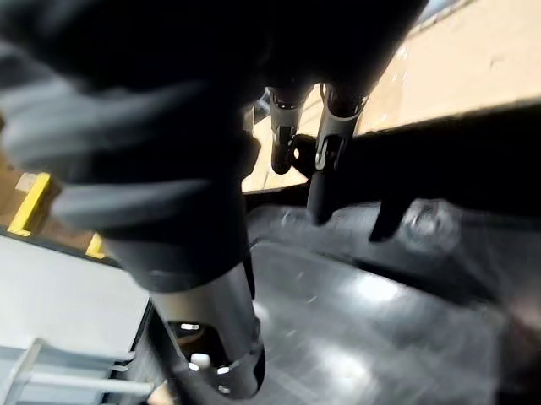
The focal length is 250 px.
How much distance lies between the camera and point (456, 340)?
3.87 inches

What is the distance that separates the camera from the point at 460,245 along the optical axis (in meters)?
0.146

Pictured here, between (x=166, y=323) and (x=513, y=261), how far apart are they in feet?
0.534

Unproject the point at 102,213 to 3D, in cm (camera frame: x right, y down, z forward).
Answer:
(-3.8, 0.0, 6.1)

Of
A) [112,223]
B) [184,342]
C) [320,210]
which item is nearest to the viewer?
[112,223]

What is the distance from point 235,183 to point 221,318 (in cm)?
4.2

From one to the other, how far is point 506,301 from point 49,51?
5.61 inches

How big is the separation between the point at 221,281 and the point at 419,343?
0.092 metres

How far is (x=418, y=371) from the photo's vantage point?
11.0 cm

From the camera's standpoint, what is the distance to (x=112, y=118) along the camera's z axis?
0.042 meters

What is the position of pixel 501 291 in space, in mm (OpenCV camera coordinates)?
(87, 29, 93)

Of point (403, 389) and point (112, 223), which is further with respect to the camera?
point (403, 389)

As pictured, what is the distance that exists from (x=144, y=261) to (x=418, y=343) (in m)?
0.113

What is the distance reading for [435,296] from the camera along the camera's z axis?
0.354ft

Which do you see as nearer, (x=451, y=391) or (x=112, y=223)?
(x=112, y=223)

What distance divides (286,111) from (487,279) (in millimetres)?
108

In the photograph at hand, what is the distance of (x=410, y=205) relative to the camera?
0.151 m

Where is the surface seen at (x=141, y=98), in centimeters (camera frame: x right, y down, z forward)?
(-1.9, -1.8, 4.0)

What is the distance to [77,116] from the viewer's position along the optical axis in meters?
0.044

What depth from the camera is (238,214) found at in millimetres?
66

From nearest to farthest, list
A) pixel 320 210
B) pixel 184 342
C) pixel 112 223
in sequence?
pixel 112 223 → pixel 184 342 → pixel 320 210

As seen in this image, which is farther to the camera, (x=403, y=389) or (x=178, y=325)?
(x=403, y=389)

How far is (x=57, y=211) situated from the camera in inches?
2.78
